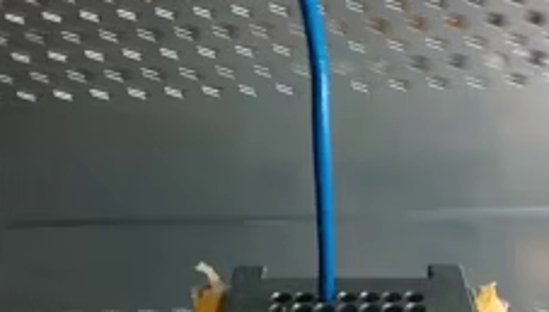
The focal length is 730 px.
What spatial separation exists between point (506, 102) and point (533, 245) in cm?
7.9

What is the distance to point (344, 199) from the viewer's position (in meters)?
0.393

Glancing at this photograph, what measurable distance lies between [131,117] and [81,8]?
0.200 feet

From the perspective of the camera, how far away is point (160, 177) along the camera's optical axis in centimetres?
40.5

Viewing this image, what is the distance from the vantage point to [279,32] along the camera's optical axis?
15.28 inches

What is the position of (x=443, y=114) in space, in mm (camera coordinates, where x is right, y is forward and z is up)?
(89, 381, 22)

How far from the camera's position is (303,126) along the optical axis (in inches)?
15.43

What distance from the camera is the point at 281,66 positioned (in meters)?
0.390

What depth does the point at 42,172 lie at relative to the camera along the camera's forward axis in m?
0.414

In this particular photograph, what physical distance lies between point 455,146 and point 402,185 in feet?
0.114

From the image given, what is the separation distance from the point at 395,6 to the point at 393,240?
0.408ft

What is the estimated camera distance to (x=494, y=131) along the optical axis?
0.379m

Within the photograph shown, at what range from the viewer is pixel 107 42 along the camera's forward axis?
40.0 centimetres

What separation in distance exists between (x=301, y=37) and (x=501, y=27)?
0.104 meters

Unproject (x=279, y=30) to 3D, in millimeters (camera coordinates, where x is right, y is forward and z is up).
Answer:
(3, 388, 66)

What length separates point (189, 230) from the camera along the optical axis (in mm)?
407

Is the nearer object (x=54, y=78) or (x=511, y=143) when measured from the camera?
(x=511, y=143)

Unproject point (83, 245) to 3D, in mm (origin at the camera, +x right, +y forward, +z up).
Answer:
(-107, 416, -50)

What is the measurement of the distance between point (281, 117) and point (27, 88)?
0.451ft

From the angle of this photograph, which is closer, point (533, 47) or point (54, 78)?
point (533, 47)
